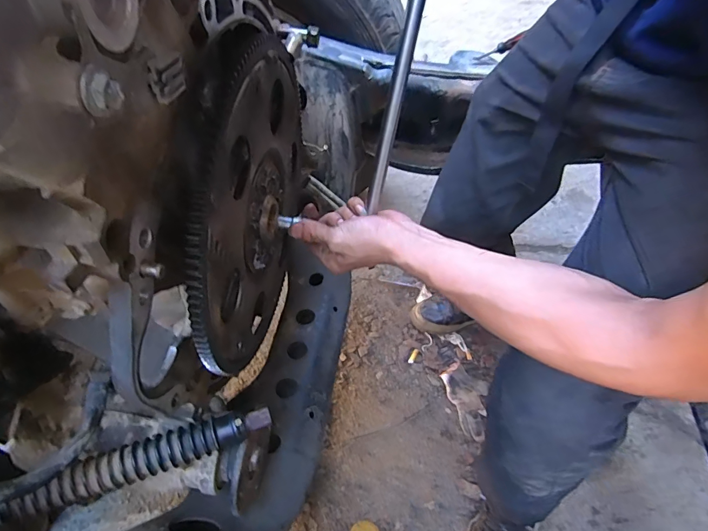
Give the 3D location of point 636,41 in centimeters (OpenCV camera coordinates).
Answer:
(27.4, -21.6, 41.9)

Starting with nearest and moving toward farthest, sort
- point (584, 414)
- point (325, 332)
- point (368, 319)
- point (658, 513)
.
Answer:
point (584, 414) < point (325, 332) < point (658, 513) < point (368, 319)

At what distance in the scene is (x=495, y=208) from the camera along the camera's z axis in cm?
62.0

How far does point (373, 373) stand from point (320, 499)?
0.30 m

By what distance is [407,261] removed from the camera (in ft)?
1.29

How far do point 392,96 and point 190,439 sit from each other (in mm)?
375

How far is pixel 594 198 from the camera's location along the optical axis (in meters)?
1.38

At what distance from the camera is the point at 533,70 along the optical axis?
1.721 feet

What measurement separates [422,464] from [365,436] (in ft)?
0.43

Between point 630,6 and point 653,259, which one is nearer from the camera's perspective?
point 653,259

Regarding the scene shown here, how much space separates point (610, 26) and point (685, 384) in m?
0.36

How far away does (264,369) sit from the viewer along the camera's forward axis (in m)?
0.59

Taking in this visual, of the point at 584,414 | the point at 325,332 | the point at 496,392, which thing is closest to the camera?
the point at 584,414

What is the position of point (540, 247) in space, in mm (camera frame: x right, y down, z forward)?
(563, -50, 1260)

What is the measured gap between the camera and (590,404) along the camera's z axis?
0.34 metres

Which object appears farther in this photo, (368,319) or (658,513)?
(368,319)

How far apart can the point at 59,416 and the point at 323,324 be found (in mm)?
364

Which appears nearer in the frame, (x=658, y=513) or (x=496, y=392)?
(x=496, y=392)

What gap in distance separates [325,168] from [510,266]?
1.376 ft

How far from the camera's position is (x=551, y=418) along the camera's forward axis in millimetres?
346

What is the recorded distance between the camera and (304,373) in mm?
588

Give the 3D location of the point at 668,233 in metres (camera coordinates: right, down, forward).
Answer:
(0.265, -0.026, 0.356)

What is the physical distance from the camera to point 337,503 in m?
0.79
